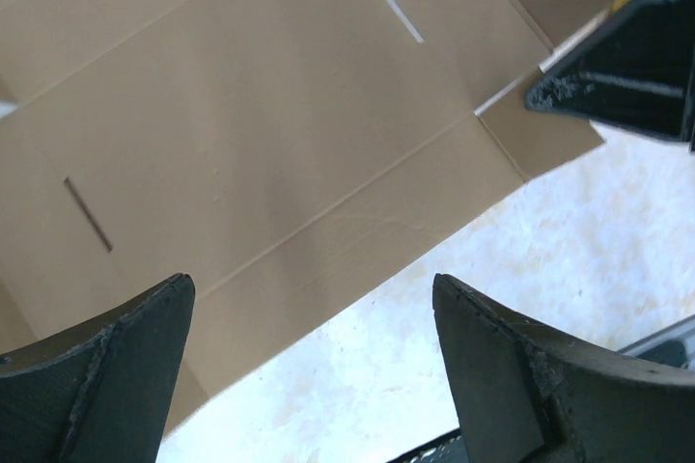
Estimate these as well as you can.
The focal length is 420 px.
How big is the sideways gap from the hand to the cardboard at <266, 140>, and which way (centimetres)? left 3.0 cm
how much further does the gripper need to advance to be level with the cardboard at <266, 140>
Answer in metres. 0.146 m
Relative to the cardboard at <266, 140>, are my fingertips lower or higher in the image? lower
